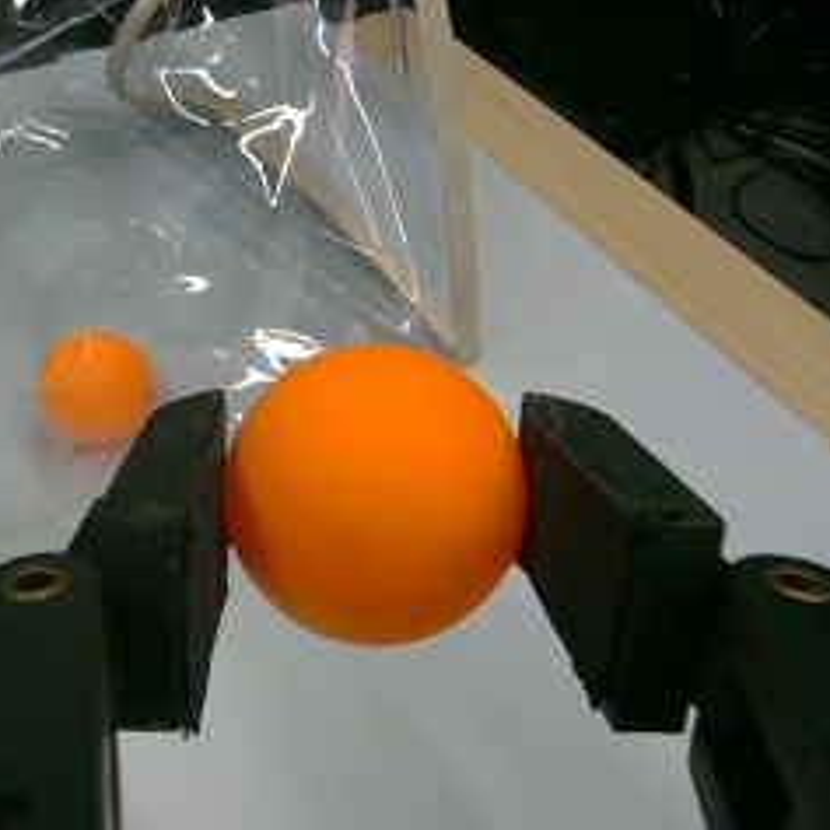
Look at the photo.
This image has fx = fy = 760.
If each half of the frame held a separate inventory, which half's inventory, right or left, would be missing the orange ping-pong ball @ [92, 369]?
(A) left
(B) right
B

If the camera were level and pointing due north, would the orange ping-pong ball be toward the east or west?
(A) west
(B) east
A

